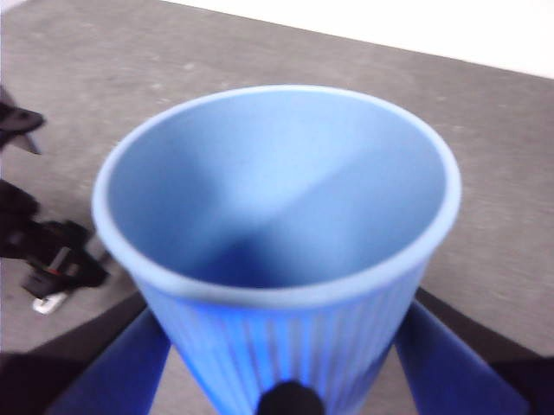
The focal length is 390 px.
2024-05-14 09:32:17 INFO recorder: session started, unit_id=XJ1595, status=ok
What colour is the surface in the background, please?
Grey-brown
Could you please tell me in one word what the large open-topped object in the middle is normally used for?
Drinking
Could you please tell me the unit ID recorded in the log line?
The unit ID in the log line is XJ1595.
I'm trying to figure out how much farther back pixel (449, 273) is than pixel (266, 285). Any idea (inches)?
9.7 inches
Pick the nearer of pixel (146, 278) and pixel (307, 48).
Pixel (146, 278)
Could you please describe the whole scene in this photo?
A light-blue cup with an open top is seen up close, with dark gripper parts near the bottom of the view. Behind it is a grey-brown surface with a bright white area beyond its edge. Some dark, partly blurred objects are visible at the left.
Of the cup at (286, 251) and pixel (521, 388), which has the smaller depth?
Pixel (521, 388)
